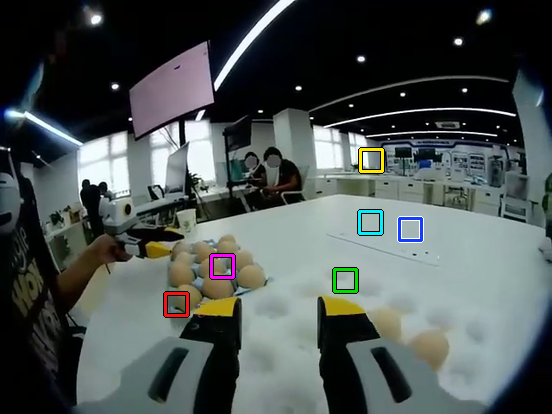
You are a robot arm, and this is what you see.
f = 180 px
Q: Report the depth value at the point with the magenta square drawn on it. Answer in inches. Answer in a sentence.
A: The camera sees the point with the magenta square drawn on it at a depth of 9.9 in.
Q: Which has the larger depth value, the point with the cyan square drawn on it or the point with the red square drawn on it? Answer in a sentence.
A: Between the point with the cyan square drawn on it and the point with the red square drawn on it, the object deeper in the scene is the point with the cyan square drawn on it.
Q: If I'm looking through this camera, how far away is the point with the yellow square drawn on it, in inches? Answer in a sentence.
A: The depth of the point with the yellow square drawn on it is 240.3 in.
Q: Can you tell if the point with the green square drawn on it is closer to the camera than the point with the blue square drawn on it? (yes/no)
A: Yes.
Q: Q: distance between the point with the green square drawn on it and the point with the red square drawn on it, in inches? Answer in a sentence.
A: A string stretched from the point with the green square drawn on it to the point with the red square drawn on it would measure 8.7 in.
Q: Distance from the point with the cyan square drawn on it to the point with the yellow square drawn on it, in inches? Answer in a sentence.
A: Between the point with the yellow square drawn on it and the point with the cyan square drawn on it, the distance is 266.2 in.
